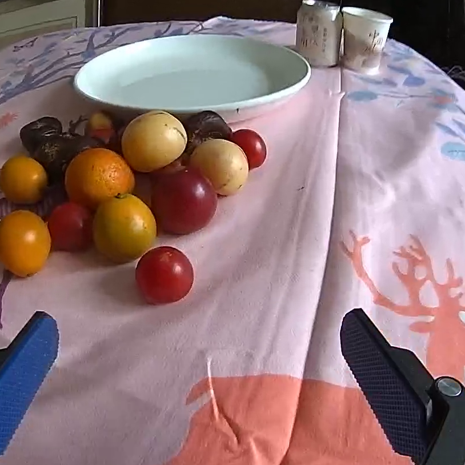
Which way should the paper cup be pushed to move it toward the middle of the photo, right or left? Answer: left
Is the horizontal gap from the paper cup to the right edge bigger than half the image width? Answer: no
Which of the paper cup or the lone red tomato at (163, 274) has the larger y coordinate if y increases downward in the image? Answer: the lone red tomato
